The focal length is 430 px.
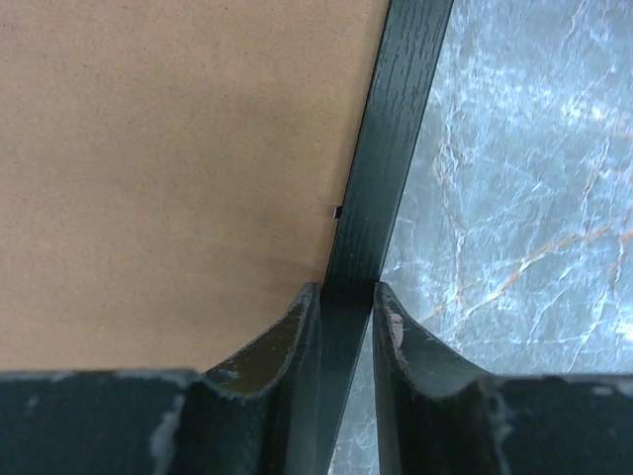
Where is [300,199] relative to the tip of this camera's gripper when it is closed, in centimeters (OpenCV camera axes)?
(-1.6, -3.2, -0.1)

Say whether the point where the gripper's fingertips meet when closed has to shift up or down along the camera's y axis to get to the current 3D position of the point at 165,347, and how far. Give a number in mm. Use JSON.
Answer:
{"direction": "down", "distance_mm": 22}

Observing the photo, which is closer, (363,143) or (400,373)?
(400,373)

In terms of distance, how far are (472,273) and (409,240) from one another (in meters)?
0.03

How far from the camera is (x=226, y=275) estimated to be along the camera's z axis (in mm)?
156

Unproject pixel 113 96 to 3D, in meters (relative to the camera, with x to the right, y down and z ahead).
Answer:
(-0.063, -0.044, 0.139)

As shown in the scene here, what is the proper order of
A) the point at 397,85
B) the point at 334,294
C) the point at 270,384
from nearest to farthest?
the point at 270,384, the point at 397,85, the point at 334,294

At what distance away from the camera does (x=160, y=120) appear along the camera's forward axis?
0.14 m

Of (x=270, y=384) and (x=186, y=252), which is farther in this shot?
(x=186, y=252)

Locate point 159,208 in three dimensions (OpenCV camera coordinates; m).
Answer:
(-0.053, -0.010, 0.149)

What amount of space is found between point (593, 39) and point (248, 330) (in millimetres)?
162

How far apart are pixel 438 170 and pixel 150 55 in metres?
0.10

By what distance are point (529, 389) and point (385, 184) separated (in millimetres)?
115

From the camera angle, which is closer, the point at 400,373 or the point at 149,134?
the point at 400,373

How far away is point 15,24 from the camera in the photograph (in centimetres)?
13.7

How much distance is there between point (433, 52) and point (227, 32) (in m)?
0.06

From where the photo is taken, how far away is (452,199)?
0.523 ft

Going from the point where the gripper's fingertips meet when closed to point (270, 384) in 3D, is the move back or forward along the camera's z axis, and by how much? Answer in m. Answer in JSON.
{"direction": "back", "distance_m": 0.084}

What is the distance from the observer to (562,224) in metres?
0.16

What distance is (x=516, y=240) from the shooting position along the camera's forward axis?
16.1cm

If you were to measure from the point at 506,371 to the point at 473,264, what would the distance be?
51 mm

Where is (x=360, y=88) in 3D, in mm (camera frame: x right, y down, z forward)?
(14, -48, 137)

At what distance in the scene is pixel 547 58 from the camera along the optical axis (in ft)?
0.47

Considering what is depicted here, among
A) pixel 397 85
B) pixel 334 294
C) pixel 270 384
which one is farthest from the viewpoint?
pixel 334 294

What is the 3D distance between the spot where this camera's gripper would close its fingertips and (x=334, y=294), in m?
0.008

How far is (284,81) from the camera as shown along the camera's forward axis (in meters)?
0.14

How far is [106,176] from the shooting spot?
5.76 inches
